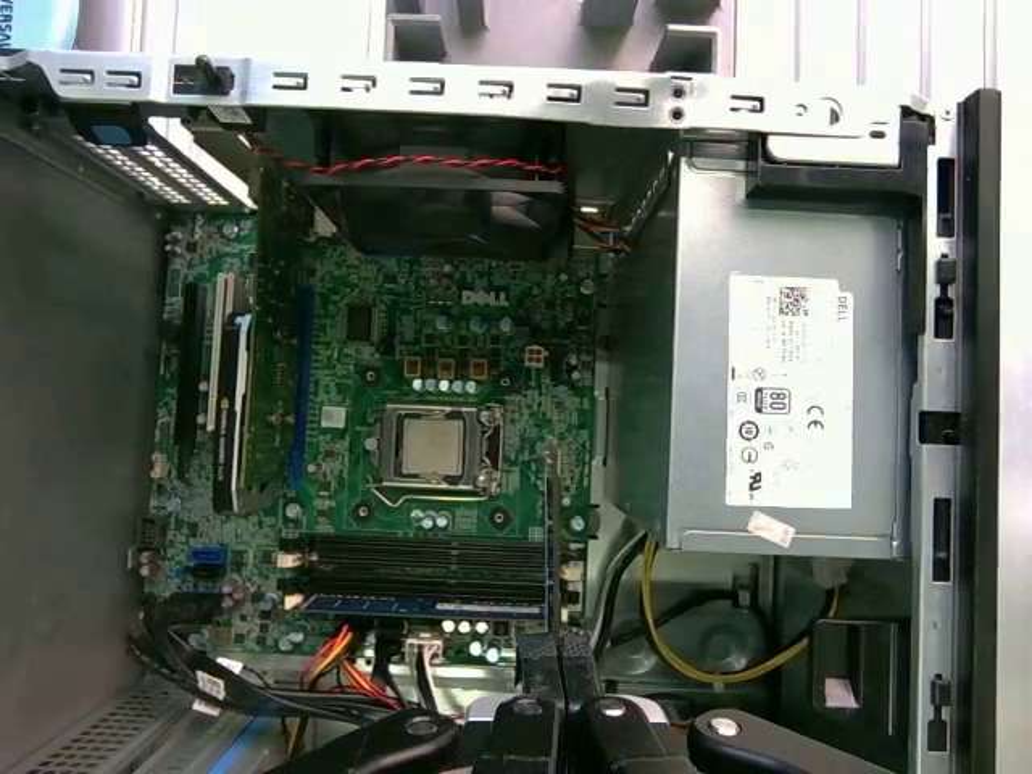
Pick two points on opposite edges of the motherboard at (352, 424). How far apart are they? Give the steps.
Actual size ≈ 24.3 cm
Opposite edges: (158, 403), (592, 450)
Apparent size = √((592 − 158)² + (450 − 403)²) = 437 px
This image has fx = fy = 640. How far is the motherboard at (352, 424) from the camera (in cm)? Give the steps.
Distance = focal length × actual size ÷ apparent size = 640 × 24.3 ÷ 437 = 35.6 cm
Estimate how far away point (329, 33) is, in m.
0.375
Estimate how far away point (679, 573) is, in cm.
36.0
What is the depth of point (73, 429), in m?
0.294
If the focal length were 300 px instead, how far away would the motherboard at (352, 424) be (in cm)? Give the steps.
Distance = focal length × actual size ÷ apparent size = 300 × 24.3 ÷ 437 = 16.7 cm
